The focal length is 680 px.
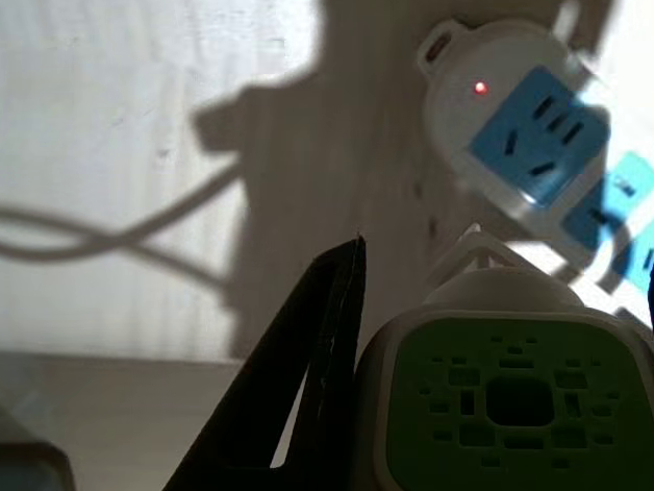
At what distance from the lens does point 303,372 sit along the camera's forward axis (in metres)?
0.092

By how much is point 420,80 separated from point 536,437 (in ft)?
0.618

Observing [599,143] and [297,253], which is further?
[297,253]

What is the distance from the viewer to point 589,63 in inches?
9.40

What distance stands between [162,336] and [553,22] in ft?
0.649

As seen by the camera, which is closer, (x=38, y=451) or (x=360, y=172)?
(x=360, y=172)

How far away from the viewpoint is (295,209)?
271 mm

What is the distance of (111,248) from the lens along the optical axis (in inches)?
11.14

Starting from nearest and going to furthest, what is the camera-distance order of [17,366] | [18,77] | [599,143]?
[599,143], [18,77], [17,366]

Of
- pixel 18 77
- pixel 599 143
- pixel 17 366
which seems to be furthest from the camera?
pixel 17 366

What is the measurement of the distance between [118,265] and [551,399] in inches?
9.08

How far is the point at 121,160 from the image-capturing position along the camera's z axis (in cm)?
26.9

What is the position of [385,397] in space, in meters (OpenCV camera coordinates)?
(0.008, 0.020, 0.087)

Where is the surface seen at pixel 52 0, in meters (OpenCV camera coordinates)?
(-0.085, -0.078, 0.240)

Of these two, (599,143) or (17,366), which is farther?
(17,366)

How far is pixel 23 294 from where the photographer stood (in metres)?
0.293

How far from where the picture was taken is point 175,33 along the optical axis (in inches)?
9.74

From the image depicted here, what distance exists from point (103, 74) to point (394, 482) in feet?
0.710

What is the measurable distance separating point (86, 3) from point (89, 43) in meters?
0.013

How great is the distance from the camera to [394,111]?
253 mm

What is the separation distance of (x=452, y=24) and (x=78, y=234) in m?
0.162

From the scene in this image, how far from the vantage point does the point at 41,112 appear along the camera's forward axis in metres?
0.261

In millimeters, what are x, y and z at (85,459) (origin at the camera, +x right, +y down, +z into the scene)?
(-109, 99, 330)
